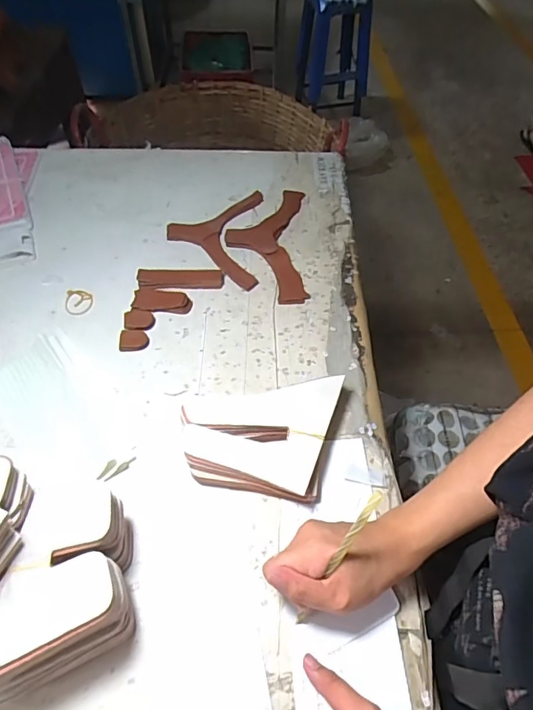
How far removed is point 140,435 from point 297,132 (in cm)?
147.1

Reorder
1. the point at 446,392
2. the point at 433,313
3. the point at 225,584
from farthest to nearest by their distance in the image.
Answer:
the point at 433,313 > the point at 446,392 > the point at 225,584

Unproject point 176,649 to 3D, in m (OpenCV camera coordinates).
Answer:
(-0.081, 0.265, 0.413)

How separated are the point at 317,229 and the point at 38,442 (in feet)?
1.74

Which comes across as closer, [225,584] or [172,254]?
[225,584]

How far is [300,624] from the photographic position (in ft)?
1.39

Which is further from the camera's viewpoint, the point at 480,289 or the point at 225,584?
the point at 480,289

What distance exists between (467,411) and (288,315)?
1.353ft

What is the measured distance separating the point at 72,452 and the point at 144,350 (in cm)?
15.9

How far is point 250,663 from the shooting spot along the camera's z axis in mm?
407

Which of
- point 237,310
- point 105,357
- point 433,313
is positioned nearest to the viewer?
point 105,357

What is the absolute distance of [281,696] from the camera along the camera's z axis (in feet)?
1.28

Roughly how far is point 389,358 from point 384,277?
476 mm

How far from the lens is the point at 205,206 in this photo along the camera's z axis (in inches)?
32.45

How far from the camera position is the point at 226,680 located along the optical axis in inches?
15.73

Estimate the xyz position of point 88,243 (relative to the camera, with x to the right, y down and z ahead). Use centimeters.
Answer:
(-29.0, -18.2, 74.6)

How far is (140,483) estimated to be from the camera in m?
0.50

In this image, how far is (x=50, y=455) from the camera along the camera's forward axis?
20.53 inches

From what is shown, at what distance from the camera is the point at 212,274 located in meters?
0.69

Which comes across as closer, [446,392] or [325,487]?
[325,487]

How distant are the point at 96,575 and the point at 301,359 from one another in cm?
34.6

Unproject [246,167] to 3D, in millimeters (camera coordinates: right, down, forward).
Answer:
(-38, -358, 872)

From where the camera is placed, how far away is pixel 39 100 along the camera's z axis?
1.37 metres
